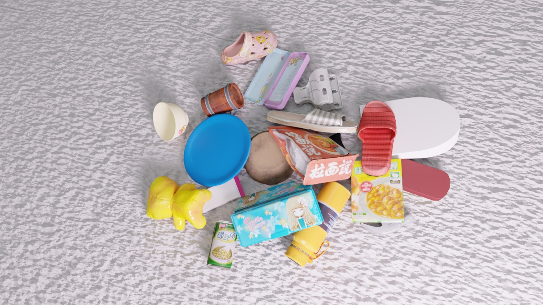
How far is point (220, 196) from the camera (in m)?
1.116
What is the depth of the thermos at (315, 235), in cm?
102.8
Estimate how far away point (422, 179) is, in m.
1.041
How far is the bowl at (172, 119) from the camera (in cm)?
119.6
